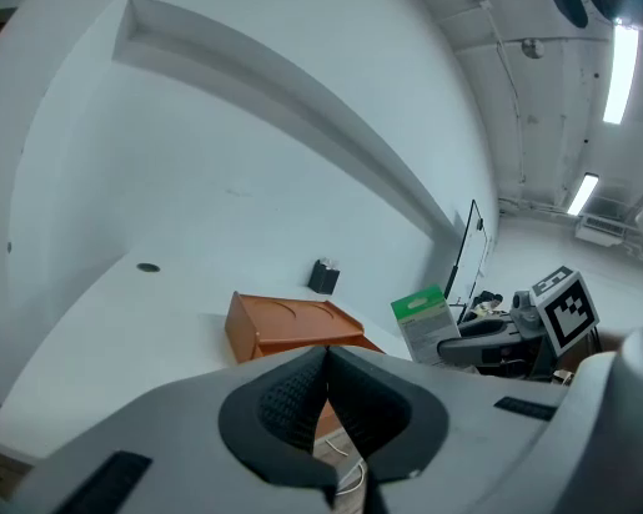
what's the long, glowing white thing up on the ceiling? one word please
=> light
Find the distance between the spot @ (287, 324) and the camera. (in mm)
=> 337
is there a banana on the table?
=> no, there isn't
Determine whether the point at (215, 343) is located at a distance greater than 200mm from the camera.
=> yes
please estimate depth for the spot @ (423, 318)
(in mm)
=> 226
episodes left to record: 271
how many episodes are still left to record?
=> there are 271 episodes left to record.
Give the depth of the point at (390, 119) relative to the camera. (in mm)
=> 799
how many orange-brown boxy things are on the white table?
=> just one
